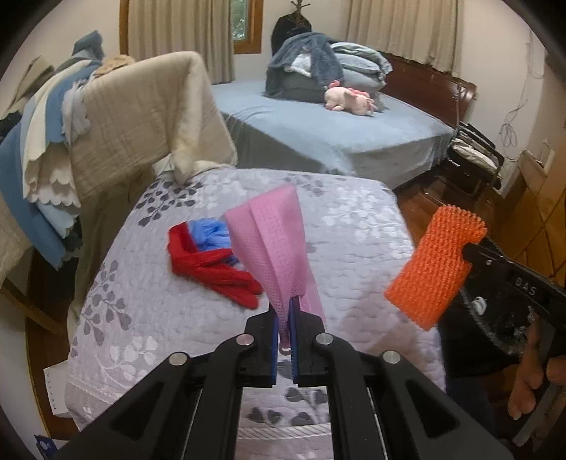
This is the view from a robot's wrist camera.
Question: Tell me the distance from the viewpoint to the quilted table at pixel column 142, row 318. (Unit: cm) No need to be exact.
Answer: 25 cm

Question: what depth is the pink face mask at pixel column 272, row 244 at
(Unit: cm) No need to be exact.
Answer: 10 cm

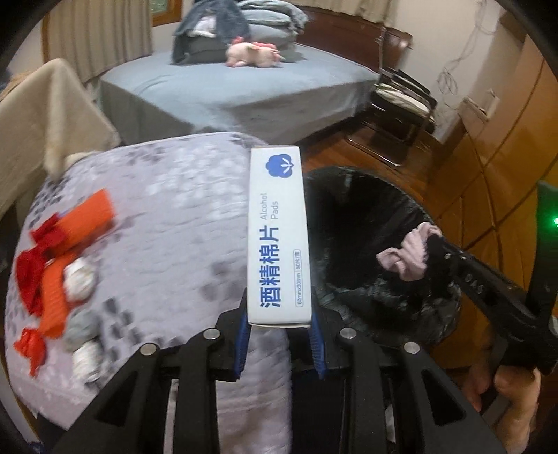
Question: Tell me the distance from the viewpoint to the spot at column 353, row 172. (Unit: cm) No need to be exact.
Answer: 38 cm

Question: what depth is the table at pixel column 167, row 216 at
(Unit: cm) No need to be exact.
Answer: 30 cm

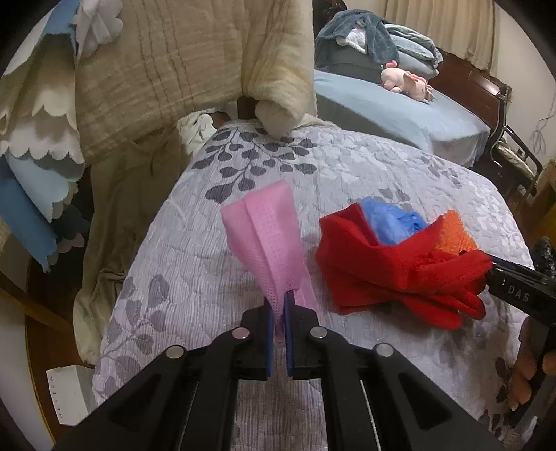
Question: Tell me the distance from the viewpoint to the spot at column 310, row 214. (Unit: cm) No need to be exact.
Answer: 19 cm

Question: what depth is the spot at column 401, row 272 at
(Unit: cm) No need to be exact.
Answer: 10 cm

